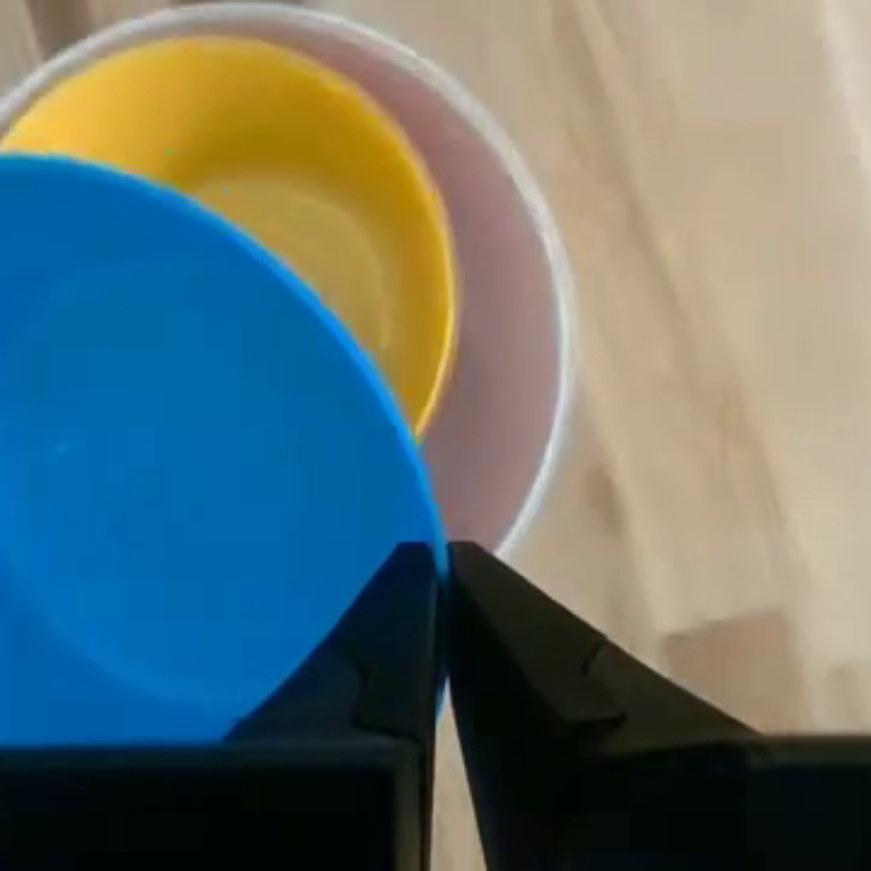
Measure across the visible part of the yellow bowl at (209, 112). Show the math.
True span ≈ 9.8 cm
Edges: (97, 62), (453, 305)
Span in pixels = √((453 - 97)² + (305 - 62)²) = 431 px
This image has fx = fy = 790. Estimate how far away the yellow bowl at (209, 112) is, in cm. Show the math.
Distance = focal length · true span / span in pixels = 790 · 9.8 / 431 = 18.0 cm
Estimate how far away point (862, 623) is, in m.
0.23
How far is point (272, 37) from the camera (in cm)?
18.0
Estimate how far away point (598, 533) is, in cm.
23.4
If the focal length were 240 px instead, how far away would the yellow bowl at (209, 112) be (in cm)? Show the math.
Distance = focal length · true span / span in pixels = 240 · 9.8 / 431 = 5.5 cm
